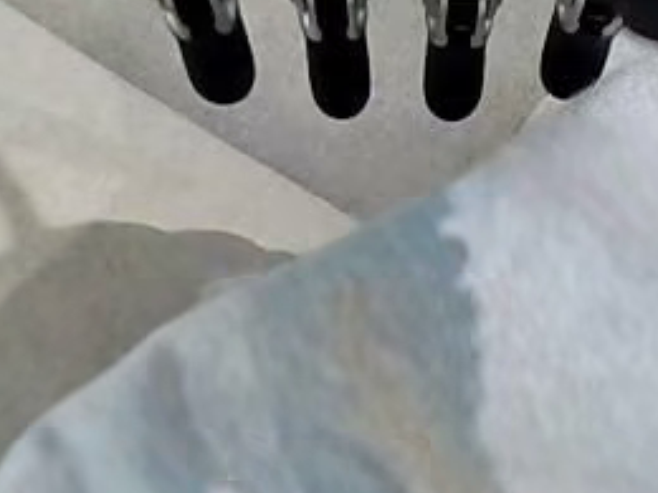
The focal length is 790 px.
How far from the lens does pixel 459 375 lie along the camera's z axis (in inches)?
3.64

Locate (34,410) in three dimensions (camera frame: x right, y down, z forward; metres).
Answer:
(-0.057, 0.033, 0.166)

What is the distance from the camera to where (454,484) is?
9.3 centimetres

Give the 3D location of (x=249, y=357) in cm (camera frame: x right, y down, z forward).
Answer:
(-0.9, 1.3, 9.1)

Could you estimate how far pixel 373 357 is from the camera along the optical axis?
9.3 cm

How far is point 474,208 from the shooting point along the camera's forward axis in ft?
0.307

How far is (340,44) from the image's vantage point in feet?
0.546

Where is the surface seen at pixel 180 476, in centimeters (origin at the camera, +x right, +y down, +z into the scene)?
(-1.6, 2.5, 8.9)

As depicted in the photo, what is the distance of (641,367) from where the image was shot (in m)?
0.094

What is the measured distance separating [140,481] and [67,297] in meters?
0.111

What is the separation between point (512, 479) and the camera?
93 mm

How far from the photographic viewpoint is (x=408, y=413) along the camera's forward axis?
0.307ft

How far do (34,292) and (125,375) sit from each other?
0.108m

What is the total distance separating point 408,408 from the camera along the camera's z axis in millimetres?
93
